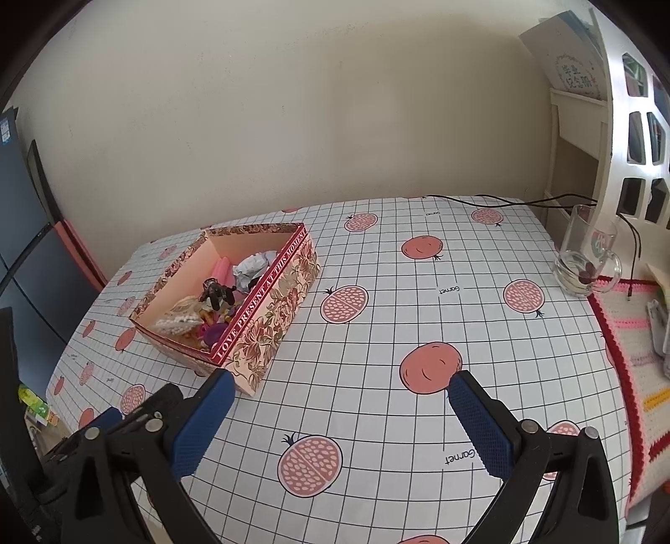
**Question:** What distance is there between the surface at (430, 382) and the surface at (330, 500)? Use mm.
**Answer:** 151 millimetres

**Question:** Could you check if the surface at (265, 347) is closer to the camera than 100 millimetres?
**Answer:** No

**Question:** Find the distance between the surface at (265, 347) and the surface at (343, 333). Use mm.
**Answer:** 94 millimetres

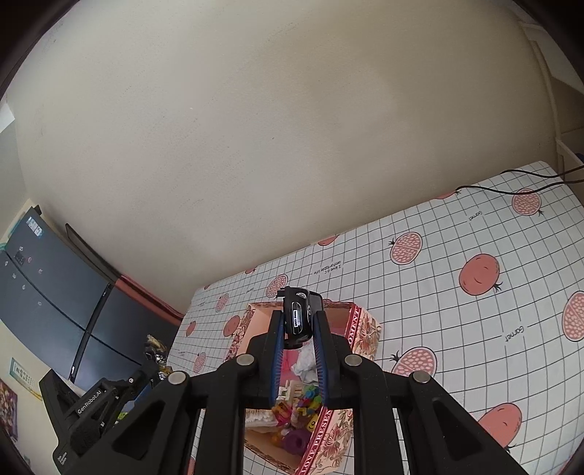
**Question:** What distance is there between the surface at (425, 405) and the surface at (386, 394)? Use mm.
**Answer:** 14 millimetres

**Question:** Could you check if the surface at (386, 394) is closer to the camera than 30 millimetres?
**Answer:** No

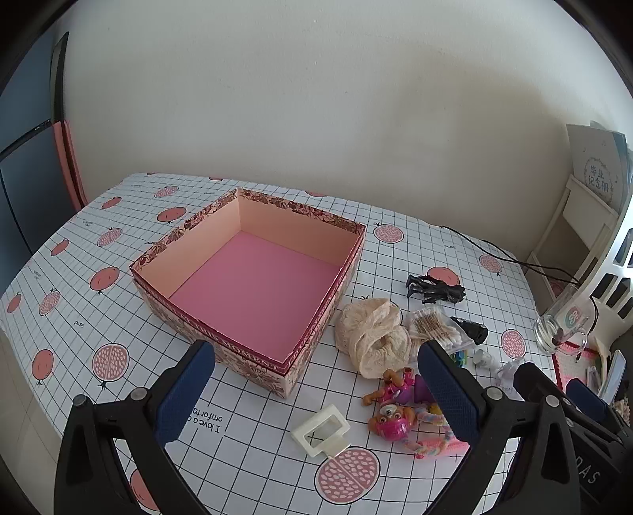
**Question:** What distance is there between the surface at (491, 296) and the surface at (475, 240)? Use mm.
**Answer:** 195 millimetres

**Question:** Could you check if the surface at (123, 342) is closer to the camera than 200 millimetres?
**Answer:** No

